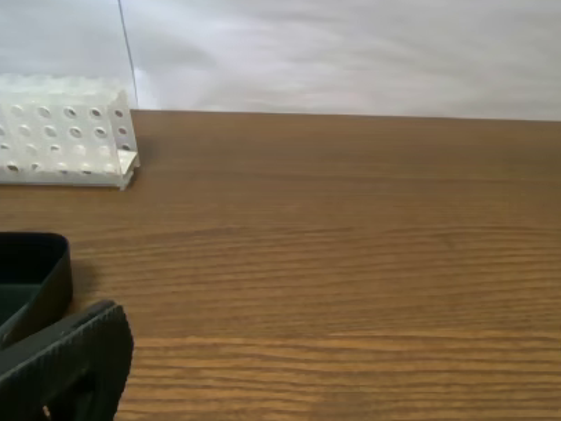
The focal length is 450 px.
1. need to line the fingers up with the white rack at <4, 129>, which way, left or right?
1: right
2: left
2
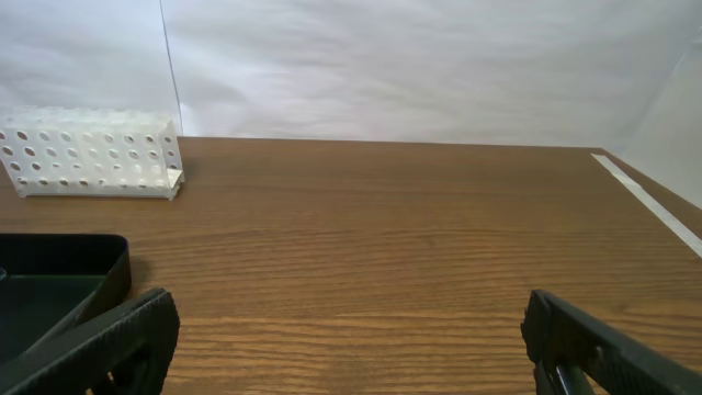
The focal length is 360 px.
2. need to line the fingers up with the white rack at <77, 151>, which way, left or right?
1: left
2: right
1
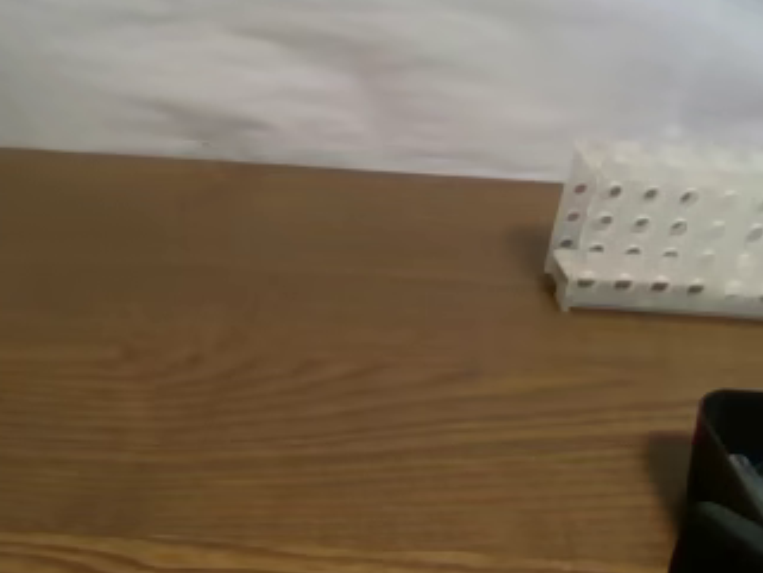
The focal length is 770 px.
3. need to line the fingers up with the white rack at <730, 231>, which way, left or right?
1: left
2: right
2
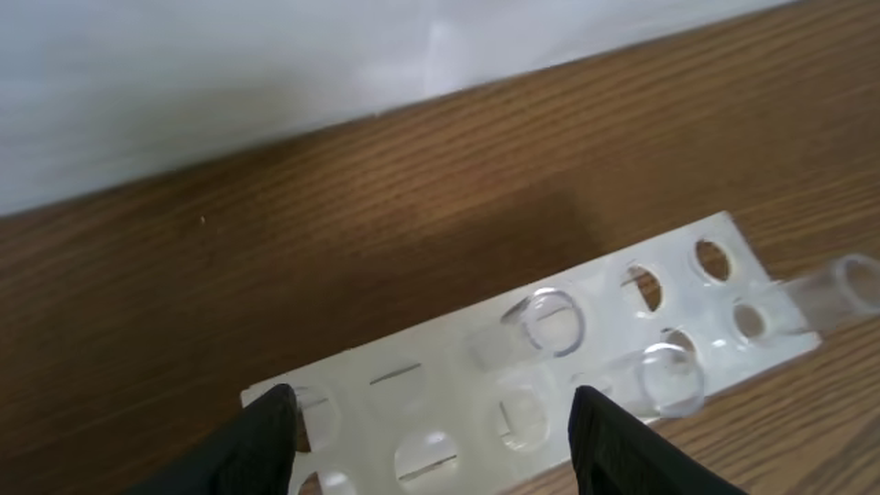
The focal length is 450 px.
4. need to line the fingers up with the test tube at <652, 380>, which way, left or right?
1: right
2: left
1
